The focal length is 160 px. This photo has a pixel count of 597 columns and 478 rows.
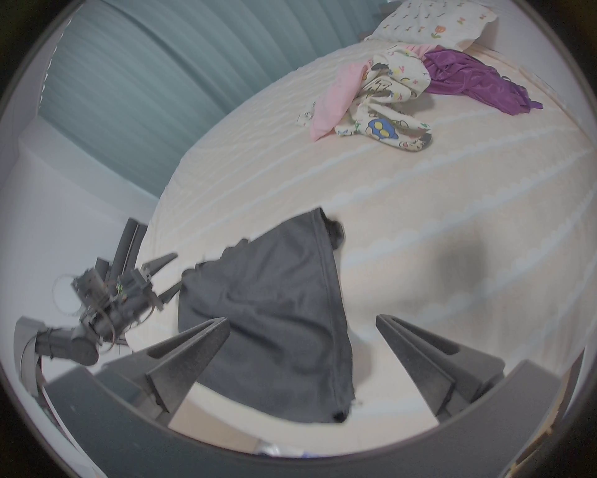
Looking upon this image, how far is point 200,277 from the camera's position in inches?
10.12

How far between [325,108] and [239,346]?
0.398m

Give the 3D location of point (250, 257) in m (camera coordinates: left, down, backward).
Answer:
(0.067, 0.026, -0.221)

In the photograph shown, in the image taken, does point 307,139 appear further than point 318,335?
Yes

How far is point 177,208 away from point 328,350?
71.9 cm

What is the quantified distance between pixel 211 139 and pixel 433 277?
43.61 inches

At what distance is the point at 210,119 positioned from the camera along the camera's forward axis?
117.1cm

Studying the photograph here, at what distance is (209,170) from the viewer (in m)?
0.525

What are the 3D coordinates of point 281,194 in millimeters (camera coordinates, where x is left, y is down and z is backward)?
(27, -77, -266)

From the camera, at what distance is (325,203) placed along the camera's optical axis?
8.43 inches

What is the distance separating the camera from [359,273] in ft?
0.531

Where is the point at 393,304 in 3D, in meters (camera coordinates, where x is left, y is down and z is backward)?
(-0.091, 0.061, -0.133)

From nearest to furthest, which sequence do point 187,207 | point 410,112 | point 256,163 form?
point 410,112
point 256,163
point 187,207

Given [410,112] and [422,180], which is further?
[410,112]

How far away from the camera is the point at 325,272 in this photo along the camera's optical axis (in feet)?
0.566

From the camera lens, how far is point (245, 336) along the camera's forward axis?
7.00 inches

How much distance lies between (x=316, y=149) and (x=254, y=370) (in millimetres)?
347

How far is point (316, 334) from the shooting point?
0.149 meters

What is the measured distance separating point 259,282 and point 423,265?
0.185 meters

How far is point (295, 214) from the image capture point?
23.3 centimetres

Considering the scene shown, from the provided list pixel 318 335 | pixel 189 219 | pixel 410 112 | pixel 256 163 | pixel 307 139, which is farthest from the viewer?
pixel 189 219

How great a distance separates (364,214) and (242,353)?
0.749 ft
